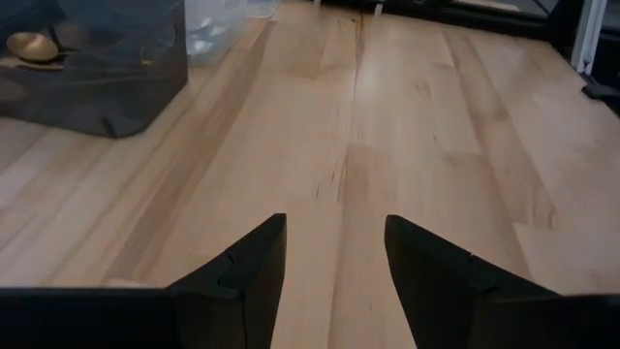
the spot at pixel x=480, y=91 depth value	399 mm.
farther object (the gold spoon at x=31, y=44 | the spot at pixel x=502, y=19)	The spot at pixel x=502, y=19.
less depth (the spot at pixel x=259, y=129 vs the spot at pixel x=440, y=84)	The spot at pixel x=259, y=129.
d(the spot at pixel x=480, y=91, the gold spoon at x=31, y=44)	510 mm.
distance from camera to the spot at pixel x=136, y=23	336 mm.
